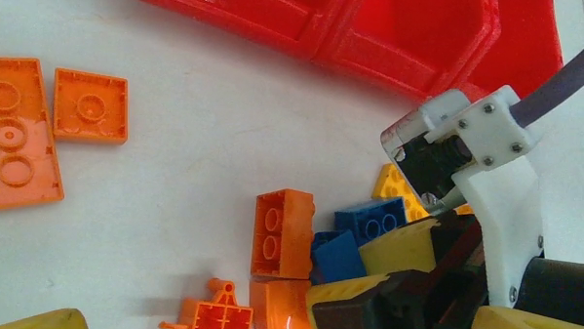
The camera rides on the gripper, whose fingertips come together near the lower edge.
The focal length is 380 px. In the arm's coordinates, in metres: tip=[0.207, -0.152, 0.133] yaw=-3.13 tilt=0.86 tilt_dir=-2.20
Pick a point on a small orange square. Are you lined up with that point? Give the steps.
Small orange square: pixel (91, 102)
Where the gripper would land if lowered vertically: (141, 297)
Gap right in the image: about -0.033 m
Gap up in the image: about 0.092 m
Image right, in the arm's axes = (cos(yaw), sin(yaw)) = (cos(-3.13), sin(-3.13)) = (-1.000, -0.012)
Image up, in the arm's axes = (-sin(yaw), cos(yaw)) = (0.012, -1.000)
Move = gap right * image right + gap up * image up = -0.033 * (-1.000, -0.012) + 0.092 * (0.012, -1.000) = (0.034, -0.092) m
New position = tip + move = (0.207, -0.152) + (0.034, -0.092) = (0.241, -0.244) m
Distance to move = sqrt(0.034^2 + (-0.092)^2) = 0.098 m
Lined up (within 0.02 m)? 0.098 >= 0.02, so no
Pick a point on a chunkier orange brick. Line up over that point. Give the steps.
Chunkier orange brick: pixel (13, 168)
Where the gripper would land if lowered vertically: (141, 297)
Gap right in the image: about -0.060 m
Gap up in the image: about 0.057 m
Image right, in the arm's axes = (cos(yaw), sin(yaw)) = (cos(-3.13), sin(-3.13)) = (-1.000, -0.012)
Image up, in the arm's axes = (-sin(yaw), cos(yaw)) = (0.012, -1.000)
Move = gap right * image right + gap up * image up = -0.060 * (-1.000, -0.012) + 0.057 * (0.012, -1.000) = (0.061, -0.056) m
New position = tip + move = (0.207, -0.152) + (0.061, -0.056) = (0.268, -0.208) m
Distance to move = sqrt(0.061^2 + (-0.056)^2) = 0.083 m
Lined up before the move (within 0.02 m)? 0.083 >= 0.02, so no
